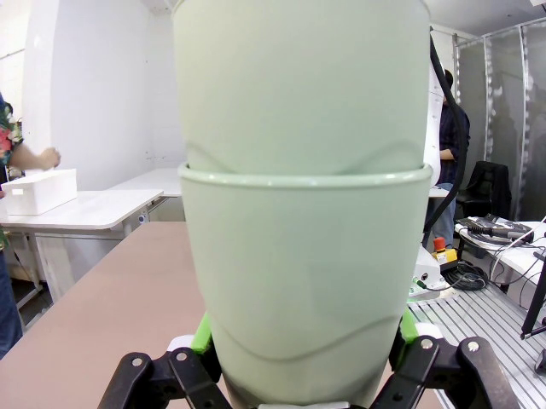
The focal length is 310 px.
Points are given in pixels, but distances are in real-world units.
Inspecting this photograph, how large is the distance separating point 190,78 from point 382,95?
0.044 metres

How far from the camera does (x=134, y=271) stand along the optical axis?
0.613m

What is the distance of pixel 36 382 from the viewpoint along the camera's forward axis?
0.889 feet

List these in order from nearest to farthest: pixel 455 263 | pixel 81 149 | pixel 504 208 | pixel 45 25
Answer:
1. pixel 455 263
2. pixel 45 25
3. pixel 81 149
4. pixel 504 208

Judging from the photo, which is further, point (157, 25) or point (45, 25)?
point (157, 25)

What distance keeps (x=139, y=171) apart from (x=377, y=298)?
317.9cm

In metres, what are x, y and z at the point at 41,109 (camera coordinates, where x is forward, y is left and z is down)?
(1.447, 1.442, -0.626)

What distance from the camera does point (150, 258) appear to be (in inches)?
26.96

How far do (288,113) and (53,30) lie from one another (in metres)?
2.162

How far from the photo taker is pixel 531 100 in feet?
7.045

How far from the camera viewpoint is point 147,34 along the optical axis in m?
2.732

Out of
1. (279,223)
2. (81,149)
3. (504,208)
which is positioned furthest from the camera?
(504,208)

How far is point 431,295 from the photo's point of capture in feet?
2.476

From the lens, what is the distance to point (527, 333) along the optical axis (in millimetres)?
406

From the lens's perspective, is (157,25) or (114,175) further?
(157,25)

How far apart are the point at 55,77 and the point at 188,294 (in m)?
1.816

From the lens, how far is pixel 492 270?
32.75 inches

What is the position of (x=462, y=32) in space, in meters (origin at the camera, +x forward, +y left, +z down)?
(3.036, -2.460, -2.335)

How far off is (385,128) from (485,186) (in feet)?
9.979

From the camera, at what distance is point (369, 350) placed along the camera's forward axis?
0.085 metres

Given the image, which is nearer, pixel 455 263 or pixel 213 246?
pixel 213 246

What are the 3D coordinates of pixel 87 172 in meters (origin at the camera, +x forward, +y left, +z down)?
(1.962, 1.369, -0.280)

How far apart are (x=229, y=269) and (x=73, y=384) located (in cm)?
38.4
